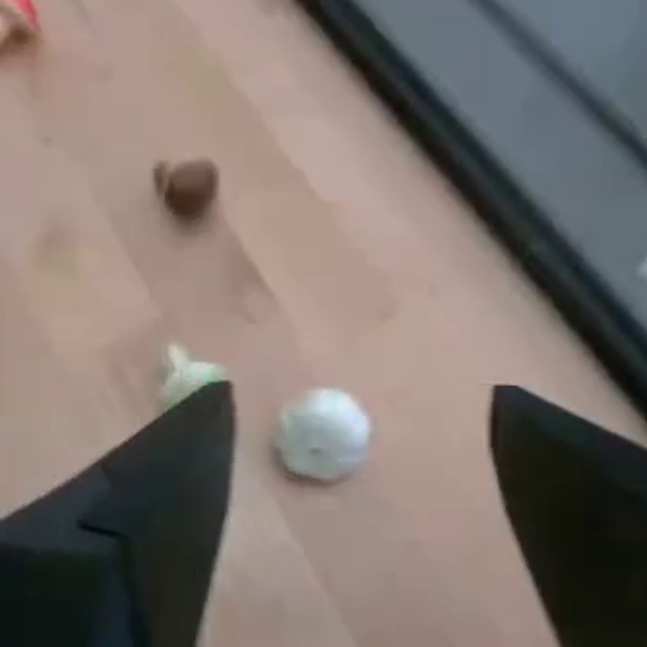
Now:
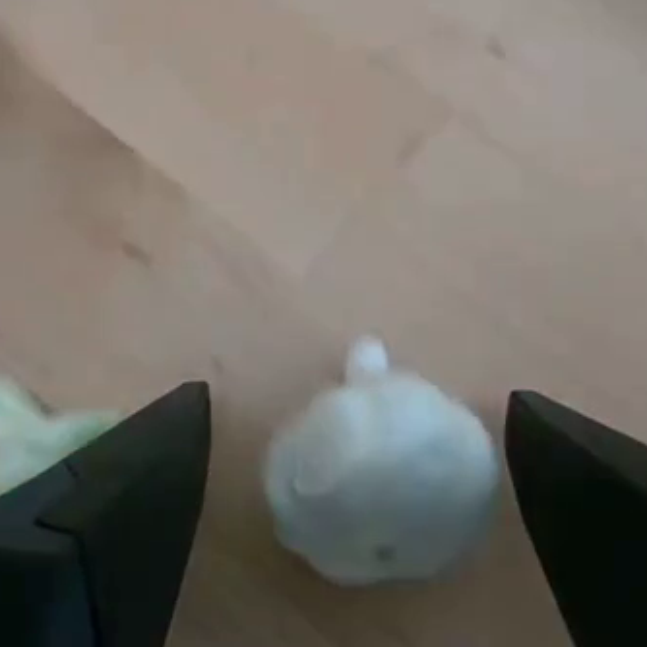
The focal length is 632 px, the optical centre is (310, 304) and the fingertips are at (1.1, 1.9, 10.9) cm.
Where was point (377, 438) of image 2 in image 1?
[327, 405]
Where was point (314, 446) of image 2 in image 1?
[303, 403]
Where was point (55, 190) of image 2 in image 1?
[222, 282]
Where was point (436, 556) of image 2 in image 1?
[335, 467]
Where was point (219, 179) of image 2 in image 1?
[295, 301]
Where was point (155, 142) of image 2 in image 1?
[273, 276]
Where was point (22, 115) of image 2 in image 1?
[218, 248]
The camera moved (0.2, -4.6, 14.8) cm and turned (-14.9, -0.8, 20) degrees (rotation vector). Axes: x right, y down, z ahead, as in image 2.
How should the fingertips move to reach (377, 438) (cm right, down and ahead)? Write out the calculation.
Same point in image 1: (327, 405)
Lens distortion: small
With the camera's turn undone = (327, 405) rotated by (14.9, 0.8, -20) degrees = (340, 230)
Parallax in y = 230 − 438 = -208 px
Pixels from centre = 230 − 304 = -74 px
Depth = (focal length × move down − pixels from centre × move ahead) ÷ parallax = (632 × (-4.6) − (-74) × 14.8) ÷ (-208) = (-2907.2 − (-1095.2)) ÷ (-208) = -1812 ÷ (-208) = 8.7 cm
Right of the camera = (x − centre x) × depth ÷ focal length = (377 − 310) × 8.7 ÷ 632 = 0.9 cm
Down from the camera = (y − centre y) × depth ÷ focal length = (438 − 304) × 8.7 ÷ 632 = 1.8 cm
Offset = (right, down, depth) − fingertips = (0.9, 1.8, 8.7) − (1.1, 1.9, 10.9) = (-0.2, -0.1, -2.2) cm
Would closing now pinch that exact spot? yes
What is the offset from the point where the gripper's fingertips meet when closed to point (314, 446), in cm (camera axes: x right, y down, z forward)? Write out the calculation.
Same point in image 1: (303, 403)
Lens distortion: small
With the camera's turn undone = (303, 403) rotated by (14.9, 0.8, -20) degrees = (317, 236)
Parallax in y = 236 − 446 = -210 px
Pixels from centre = 236 − 304 = -68 px
Depth = (focal length × move down − pixels from centre × move ahead) ÷ parallax = (632 × (-4.6) − (-68) × 14.8) ÷ (-210) = (-2907.2 − (-1006.4)) ÷ (-210) = -1900.8 ÷ (-210) = 9.1 cm
Right of the camera = (x − centre x) × depth ÷ focal length = (314 − 310) × 9.1 ÷ 632 = 0.1 cm
Down from the camera = (y − centre y) × depth ÷ focal length = (446 − 304) × 9.1 ÷ 632 = 2.0 cm
Offset = (right, down, depth) − fingertips = (0.1, 2.0, 9.1) − (1.1, 1.9, 10.9) = (-1.0, 0.1, -1.8) cm
Would closing now pinch that exact spot? yes
